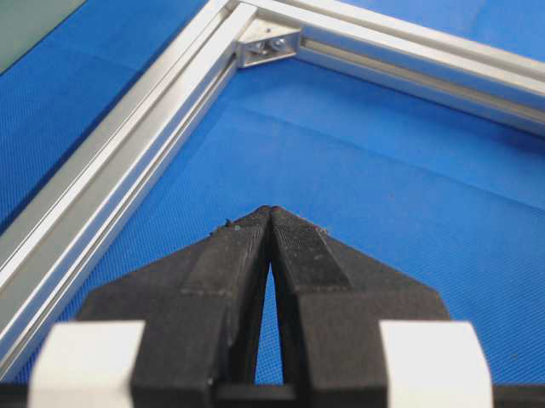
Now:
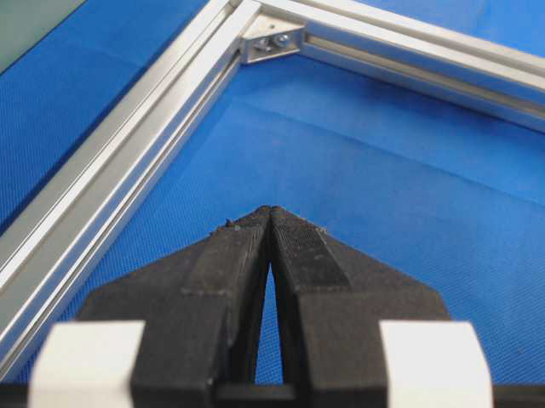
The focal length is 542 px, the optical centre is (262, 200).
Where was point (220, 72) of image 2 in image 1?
[218, 75]
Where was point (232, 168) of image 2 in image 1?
[229, 171]
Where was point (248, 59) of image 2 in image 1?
[244, 63]
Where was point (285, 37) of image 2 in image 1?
[281, 41]
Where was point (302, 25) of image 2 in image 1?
[298, 28]
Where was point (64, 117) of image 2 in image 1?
[61, 120]
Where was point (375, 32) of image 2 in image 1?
[370, 36]
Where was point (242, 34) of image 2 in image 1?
[238, 38]
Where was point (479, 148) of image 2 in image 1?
[474, 151]
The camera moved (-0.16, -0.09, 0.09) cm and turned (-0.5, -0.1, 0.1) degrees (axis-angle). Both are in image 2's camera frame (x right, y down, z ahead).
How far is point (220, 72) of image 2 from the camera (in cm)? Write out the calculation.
In image 1: (218, 75)
Lens distortion: small
With the camera's turn undone = (218, 75) rotated by (0.5, 0.1, -0.1) degrees = (219, 70)
Parallax in y = 70 − 72 = -2 px, too small to triangulate
Depth by eye ≈ 31.5 cm
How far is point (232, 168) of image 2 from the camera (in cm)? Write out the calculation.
In image 1: (229, 171)
Lens distortion: small
With the camera's turn undone = (229, 171) rotated by (0.5, 0.1, -0.1) degrees = (230, 166)
Parallax in x = 230 − 232 = -2 px, too small to triangulate
Depth by eye ≈ 28.4 cm
